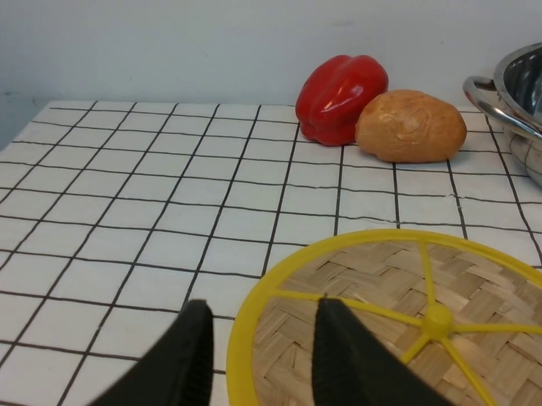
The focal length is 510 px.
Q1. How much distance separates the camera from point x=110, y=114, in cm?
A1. About 58.2 centimetres.

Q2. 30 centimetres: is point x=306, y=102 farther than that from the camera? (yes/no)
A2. Yes.

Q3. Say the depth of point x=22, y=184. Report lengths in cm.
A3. About 46.5 centimetres.

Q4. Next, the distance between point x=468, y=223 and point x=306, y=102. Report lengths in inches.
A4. About 7.5 inches.

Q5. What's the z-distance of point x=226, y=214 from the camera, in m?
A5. About 0.421 metres.

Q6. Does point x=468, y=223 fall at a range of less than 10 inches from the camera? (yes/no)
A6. No.

